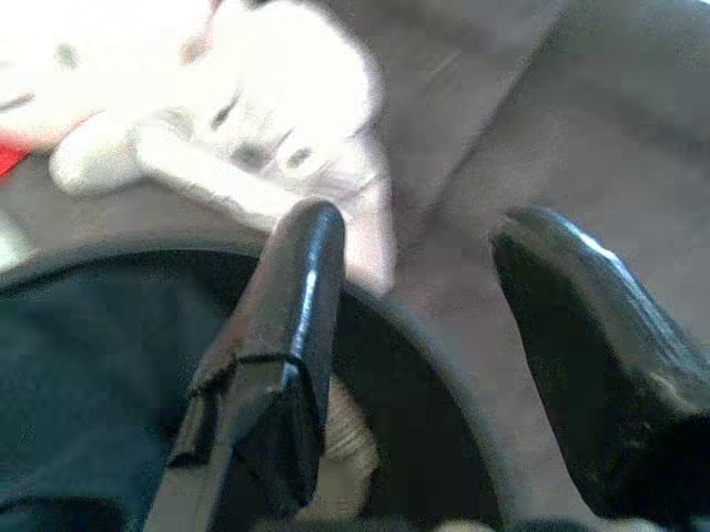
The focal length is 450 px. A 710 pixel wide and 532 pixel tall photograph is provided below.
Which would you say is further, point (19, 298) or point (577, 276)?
point (19, 298)

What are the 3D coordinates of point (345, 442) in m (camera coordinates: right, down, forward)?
(-0.006, 0.121, 0.297)

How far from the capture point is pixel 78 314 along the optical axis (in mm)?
223

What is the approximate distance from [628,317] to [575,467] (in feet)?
0.089

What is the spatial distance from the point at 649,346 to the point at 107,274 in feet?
0.856

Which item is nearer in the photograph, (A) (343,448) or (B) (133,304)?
(B) (133,304)

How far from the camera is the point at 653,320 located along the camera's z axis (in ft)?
0.201

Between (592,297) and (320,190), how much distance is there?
22.36 inches

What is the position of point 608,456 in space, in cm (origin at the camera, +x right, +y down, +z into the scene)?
(3.6, 2.8, 6.4)

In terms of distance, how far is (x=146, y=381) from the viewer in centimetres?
21.6

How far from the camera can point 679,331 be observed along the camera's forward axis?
0.060 m

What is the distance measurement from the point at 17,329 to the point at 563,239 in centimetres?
22.7

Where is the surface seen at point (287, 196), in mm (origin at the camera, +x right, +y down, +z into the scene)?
(-94, -89, 625)

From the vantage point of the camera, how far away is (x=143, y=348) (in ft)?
0.748

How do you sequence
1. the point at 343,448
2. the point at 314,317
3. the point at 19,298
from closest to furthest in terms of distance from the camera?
the point at 314,317
the point at 19,298
the point at 343,448

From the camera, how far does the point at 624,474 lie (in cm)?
6.2

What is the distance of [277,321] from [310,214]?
3.4 cm

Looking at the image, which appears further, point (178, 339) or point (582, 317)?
point (178, 339)

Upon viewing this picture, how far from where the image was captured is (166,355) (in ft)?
0.754

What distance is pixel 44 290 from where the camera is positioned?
0.740ft

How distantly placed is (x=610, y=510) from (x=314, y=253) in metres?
0.059

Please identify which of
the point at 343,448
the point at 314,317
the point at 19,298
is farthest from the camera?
the point at 343,448

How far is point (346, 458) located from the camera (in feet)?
0.975
